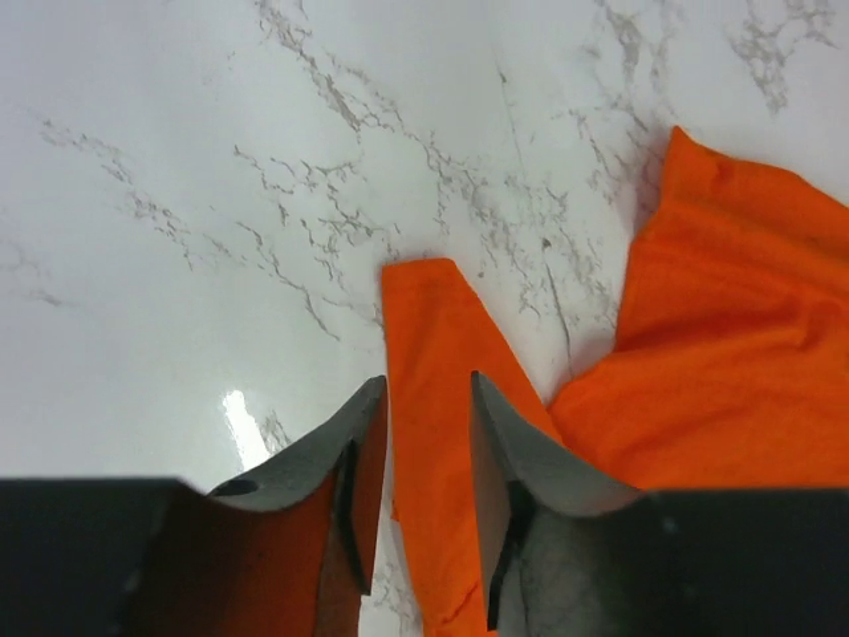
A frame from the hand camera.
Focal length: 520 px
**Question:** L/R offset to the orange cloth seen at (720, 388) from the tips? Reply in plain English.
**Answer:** The TCP must translate sideways to align with the orange cloth seen at (720, 388), by 6.1 inches to the right.

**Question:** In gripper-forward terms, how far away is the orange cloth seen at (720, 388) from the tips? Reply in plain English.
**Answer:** The approach-axis offset between the TCP and the orange cloth seen at (720, 388) is 2.6 inches.

